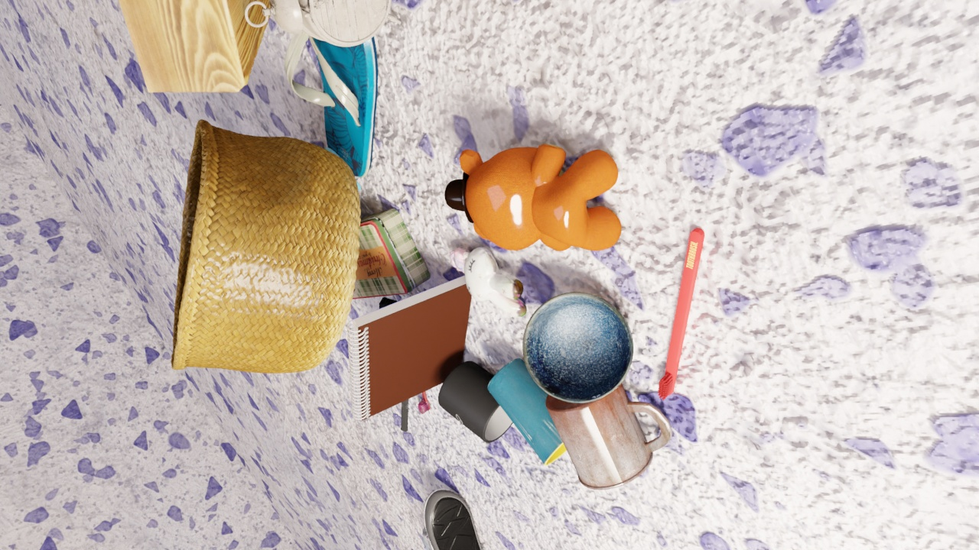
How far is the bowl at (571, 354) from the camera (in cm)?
74.3
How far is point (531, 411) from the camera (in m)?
0.840
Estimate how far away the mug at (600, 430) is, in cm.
77.7
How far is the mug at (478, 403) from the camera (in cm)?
97.8
